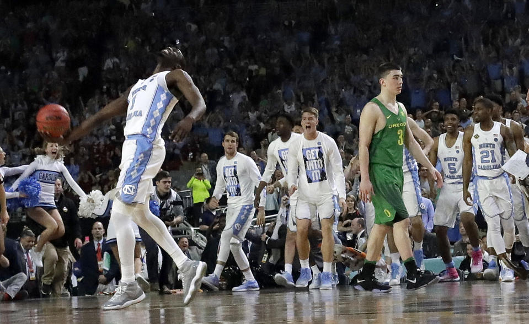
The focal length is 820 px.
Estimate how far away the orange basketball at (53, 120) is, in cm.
715.2
